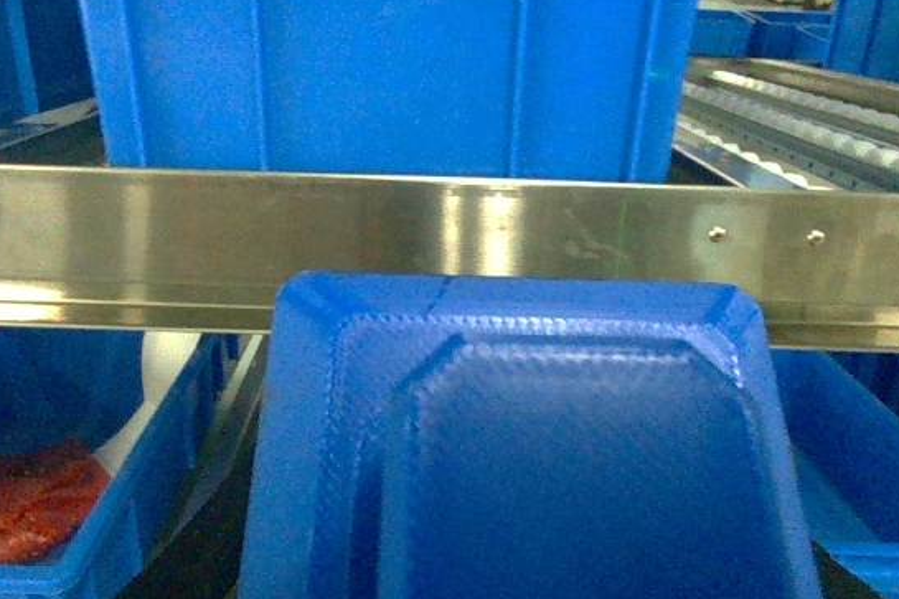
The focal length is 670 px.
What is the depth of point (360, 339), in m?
0.072
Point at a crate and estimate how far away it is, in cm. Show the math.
Pixel: (391, 20)
Opposite edges: (82, 10), (691, 27)
Apparent size = sqrt((691 - 82)^2 + (27 - 10)^2) = 609 px
True size: about 30.3 cm
Distance from the camera = focal length * true size / apparent size = 670 * 30.3 / 609 = 33.3 cm
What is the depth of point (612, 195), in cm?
35.3
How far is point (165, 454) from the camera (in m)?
0.815
